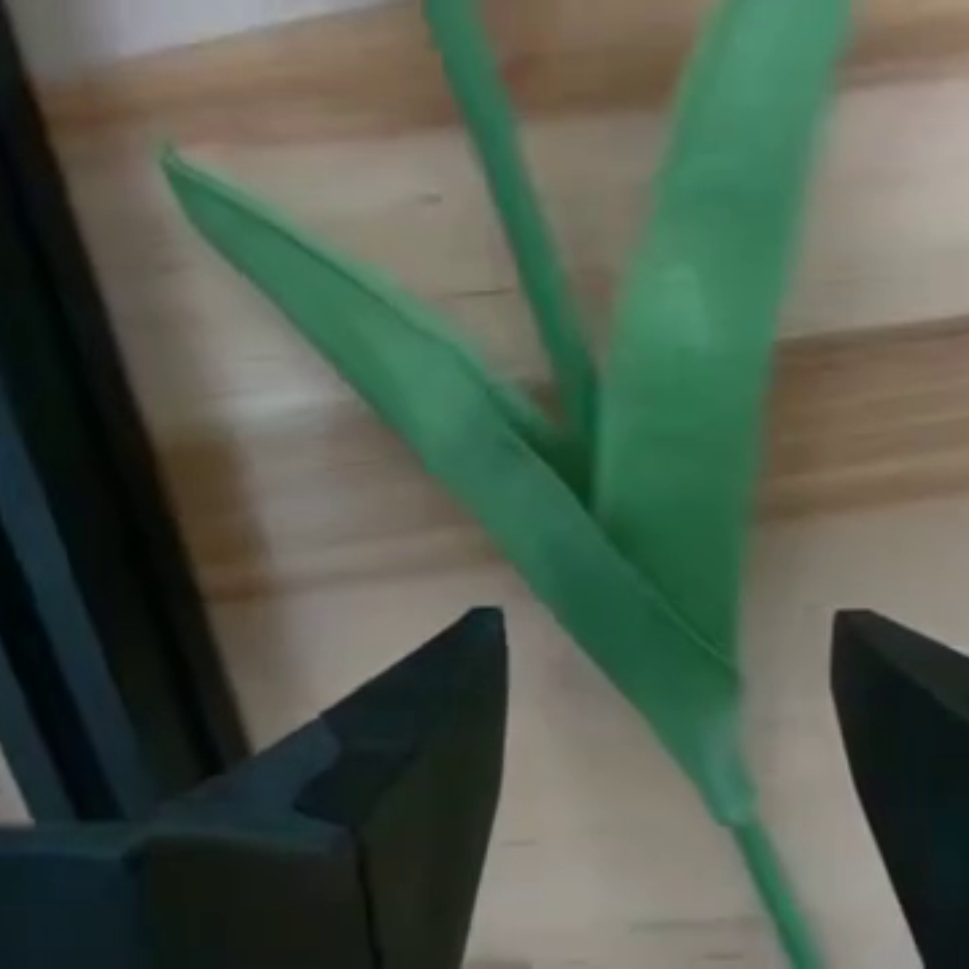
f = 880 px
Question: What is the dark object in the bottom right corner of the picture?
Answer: It appears to be one of the gripper's fingers.

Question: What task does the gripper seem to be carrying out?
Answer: Picking up an artificial plant stem

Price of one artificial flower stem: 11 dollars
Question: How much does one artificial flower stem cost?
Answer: 11 dollars

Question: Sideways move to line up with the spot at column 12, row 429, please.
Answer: 76 millimetres left

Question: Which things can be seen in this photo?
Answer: A green plant stem with long leaves, a wooden surface, dark gripper fingers and a black object along the left edge are in view.

